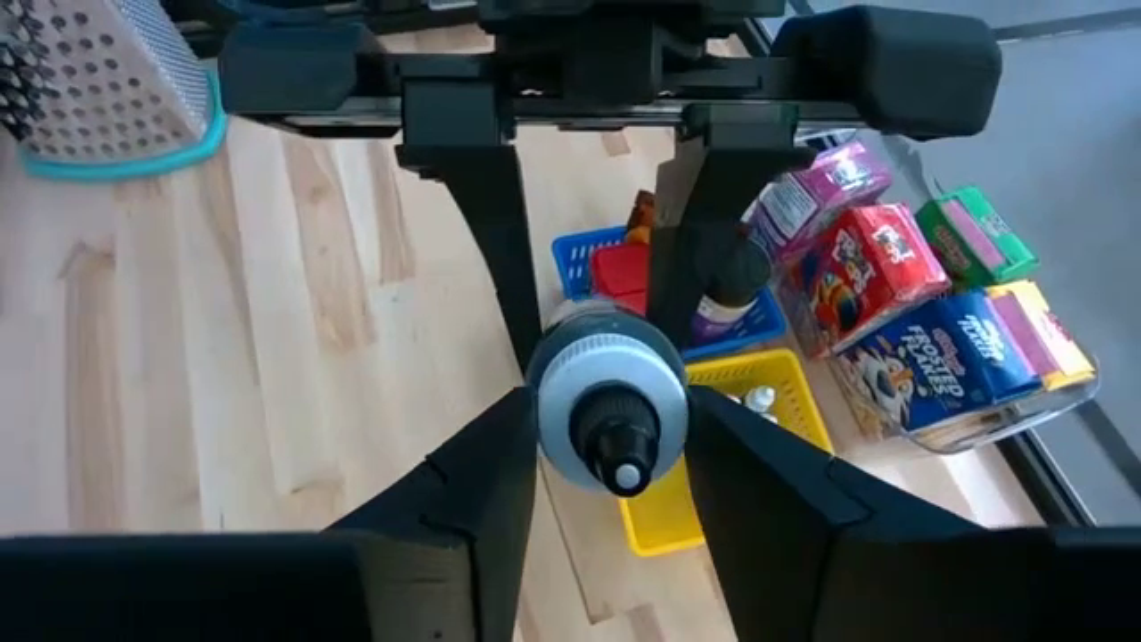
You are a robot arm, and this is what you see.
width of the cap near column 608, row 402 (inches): 0.5
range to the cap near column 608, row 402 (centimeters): 9.3
